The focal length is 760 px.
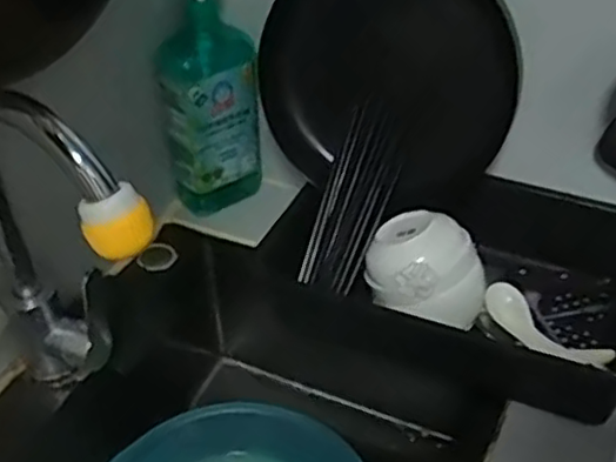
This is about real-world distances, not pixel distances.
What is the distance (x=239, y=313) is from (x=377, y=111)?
0.31m

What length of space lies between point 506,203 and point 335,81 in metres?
0.22

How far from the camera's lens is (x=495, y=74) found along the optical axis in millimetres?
702

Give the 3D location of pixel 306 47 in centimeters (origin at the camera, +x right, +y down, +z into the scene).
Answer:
(-0.2, -17.8, 76.1)

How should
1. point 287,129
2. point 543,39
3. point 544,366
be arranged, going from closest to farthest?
point 544,366 < point 287,129 < point 543,39

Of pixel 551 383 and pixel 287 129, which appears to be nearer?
pixel 551 383

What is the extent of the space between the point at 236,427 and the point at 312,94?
0.35 metres

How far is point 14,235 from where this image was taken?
610 mm

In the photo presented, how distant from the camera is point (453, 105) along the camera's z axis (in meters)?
0.75

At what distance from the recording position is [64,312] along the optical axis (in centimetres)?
68.6

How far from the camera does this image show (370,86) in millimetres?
769

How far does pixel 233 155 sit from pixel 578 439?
45.7cm

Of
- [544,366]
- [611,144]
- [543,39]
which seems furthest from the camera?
[543,39]

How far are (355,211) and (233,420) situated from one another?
0.25 m

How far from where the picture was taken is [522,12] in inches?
34.57

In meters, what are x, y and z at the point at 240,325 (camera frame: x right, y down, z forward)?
(-0.082, 0.115, 0.917)

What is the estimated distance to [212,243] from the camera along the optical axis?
2.827 feet

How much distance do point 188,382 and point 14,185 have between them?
1.289 feet

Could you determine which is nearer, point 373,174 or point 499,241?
point 373,174

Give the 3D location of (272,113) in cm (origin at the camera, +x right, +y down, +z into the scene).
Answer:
(-3.7, -11.9, 79.1)

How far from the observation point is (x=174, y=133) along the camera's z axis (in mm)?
843

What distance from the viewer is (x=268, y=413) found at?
771mm

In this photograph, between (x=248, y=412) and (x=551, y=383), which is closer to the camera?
(x=551, y=383)
